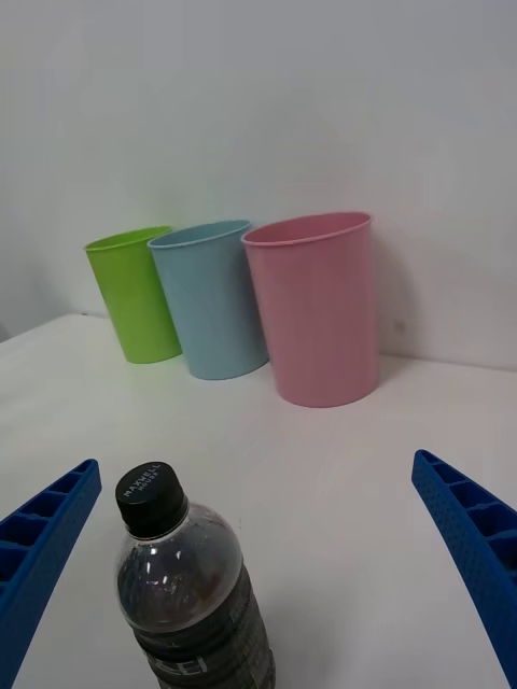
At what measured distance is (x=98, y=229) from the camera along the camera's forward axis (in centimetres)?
94.7

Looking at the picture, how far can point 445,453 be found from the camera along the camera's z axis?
0.440m

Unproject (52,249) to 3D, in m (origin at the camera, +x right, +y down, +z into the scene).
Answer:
(-0.529, -0.259, 1.104)

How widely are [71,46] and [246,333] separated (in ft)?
2.011

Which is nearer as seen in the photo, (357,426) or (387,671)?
(387,671)

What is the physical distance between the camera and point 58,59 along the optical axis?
78.4cm

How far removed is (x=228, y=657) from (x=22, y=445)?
0.499 meters

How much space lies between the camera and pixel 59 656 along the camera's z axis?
0.318 m

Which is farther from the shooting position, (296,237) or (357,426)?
(296,237)

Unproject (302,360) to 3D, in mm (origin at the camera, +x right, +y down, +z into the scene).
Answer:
(60, 16, 535)

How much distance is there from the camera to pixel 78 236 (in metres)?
1.005

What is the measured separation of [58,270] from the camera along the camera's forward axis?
1.130 meters

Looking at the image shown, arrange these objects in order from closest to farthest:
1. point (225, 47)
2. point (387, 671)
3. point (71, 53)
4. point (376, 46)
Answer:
point (387, 671) → point (376, 46) → point (225, 47) → point (71, 53)

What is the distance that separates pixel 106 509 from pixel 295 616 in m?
0.239

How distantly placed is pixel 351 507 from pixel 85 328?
85.9cm

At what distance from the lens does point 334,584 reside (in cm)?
33.2

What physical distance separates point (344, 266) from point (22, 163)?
916mm

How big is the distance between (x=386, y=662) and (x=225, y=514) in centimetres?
19.0

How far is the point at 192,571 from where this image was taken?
206 millimetres

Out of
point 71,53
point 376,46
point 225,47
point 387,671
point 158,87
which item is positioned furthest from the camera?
point 71,53

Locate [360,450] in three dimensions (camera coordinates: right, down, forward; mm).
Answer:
(118, 114, 470)

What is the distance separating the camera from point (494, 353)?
22.00 inches
